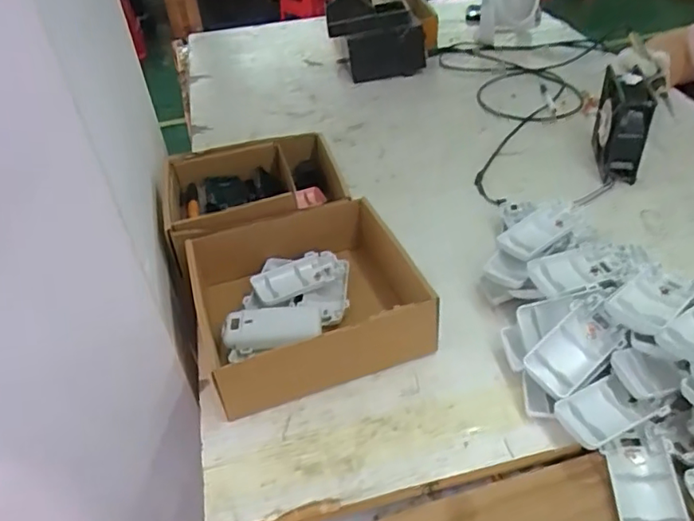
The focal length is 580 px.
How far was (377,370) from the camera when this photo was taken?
1.755ft

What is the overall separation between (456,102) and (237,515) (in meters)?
0.727

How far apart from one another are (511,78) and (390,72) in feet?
0.695

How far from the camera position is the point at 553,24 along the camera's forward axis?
3.999ft

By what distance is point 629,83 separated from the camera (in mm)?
685

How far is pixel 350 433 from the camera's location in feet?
1.617

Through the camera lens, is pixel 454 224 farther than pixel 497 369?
Yes

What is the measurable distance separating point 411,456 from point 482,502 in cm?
6.4

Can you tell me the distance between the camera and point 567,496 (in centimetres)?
44.3

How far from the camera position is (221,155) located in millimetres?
760

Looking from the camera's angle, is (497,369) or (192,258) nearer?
(497,369)

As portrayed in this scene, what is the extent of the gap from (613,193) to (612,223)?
64 millimetres

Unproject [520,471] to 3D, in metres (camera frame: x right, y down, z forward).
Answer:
(0.141, 0.172, 0.468)

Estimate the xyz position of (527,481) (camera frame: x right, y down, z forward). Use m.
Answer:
(0.143, 0.175, 0.457)

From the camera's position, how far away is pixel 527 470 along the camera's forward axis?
46.8 centimetres

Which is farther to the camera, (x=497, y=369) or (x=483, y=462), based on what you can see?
(x=497, y=369)

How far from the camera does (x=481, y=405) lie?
1.640 feet

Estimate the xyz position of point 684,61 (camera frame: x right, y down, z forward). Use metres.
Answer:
(0.571, -0.336, 0.957)

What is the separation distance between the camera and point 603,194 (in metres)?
0.718

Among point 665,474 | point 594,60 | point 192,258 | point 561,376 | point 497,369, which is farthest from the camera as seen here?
point 594,60

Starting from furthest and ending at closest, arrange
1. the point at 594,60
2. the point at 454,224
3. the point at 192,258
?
1. the point at 594,60
2. the point at 454,224
3. the point at 192,258

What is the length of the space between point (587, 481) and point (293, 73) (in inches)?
36.30

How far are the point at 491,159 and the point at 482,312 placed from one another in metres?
0.292
